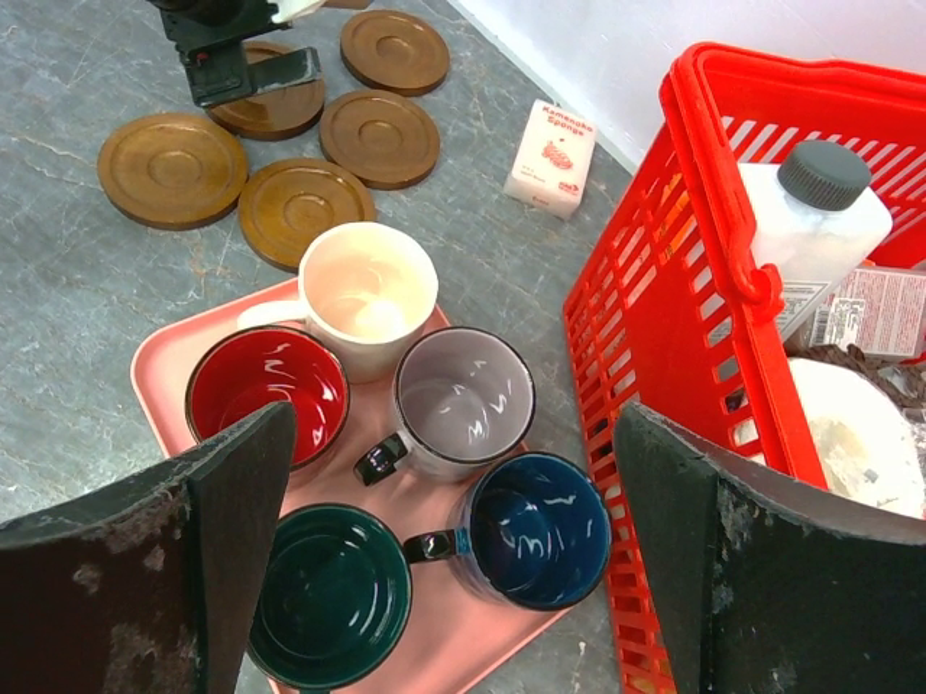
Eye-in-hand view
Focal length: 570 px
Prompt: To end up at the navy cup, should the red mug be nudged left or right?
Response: right

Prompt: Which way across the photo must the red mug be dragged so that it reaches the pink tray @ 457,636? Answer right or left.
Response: right

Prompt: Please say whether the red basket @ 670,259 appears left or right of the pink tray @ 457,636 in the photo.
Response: right

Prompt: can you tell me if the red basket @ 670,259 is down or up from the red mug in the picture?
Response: up

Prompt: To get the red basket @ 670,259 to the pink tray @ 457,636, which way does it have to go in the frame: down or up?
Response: down

